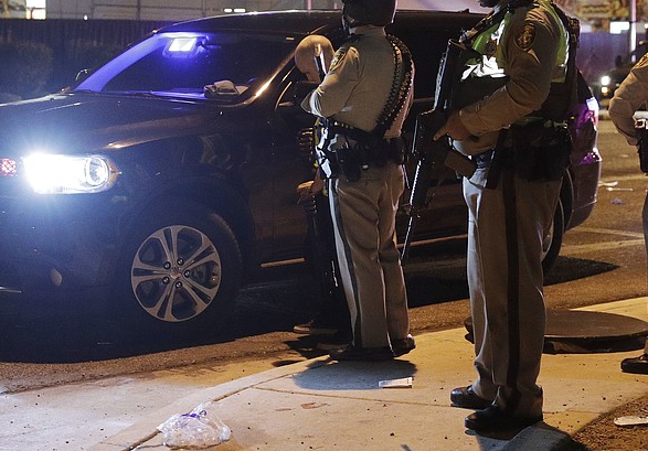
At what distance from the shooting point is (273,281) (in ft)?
28.9

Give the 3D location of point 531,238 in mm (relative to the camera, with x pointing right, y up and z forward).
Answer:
(833, -52, 5479)

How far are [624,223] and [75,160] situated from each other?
7535mm

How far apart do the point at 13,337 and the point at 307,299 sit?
223 cm

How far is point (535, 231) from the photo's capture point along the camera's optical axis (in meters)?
5.49

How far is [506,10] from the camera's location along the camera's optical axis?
17.8ft

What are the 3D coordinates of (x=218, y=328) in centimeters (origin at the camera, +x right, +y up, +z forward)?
(-64, -62, 822)

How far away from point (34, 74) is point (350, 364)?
29.6 m

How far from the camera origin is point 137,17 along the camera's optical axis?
187ft

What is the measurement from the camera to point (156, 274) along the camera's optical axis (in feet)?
25.4

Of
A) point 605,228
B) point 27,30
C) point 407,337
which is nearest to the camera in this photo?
point 407,337

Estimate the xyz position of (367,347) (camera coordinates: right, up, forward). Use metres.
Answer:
(0.22, -0.63, 7.01)

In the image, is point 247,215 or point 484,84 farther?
point 247,215

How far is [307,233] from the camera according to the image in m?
8.32

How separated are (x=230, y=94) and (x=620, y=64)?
125 feet

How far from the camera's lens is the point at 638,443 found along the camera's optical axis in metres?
5.37

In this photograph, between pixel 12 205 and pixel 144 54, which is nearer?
pixel 12 205

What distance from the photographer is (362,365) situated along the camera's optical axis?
697cm

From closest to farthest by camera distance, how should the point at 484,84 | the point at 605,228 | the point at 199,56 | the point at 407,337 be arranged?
the point at 484,84, the point at 407,337, the point at 199,56, the point at 605,228

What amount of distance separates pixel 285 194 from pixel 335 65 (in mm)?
1676

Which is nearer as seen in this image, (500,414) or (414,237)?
(500,414)

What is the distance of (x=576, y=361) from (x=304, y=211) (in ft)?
6.53

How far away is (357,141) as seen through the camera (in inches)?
265
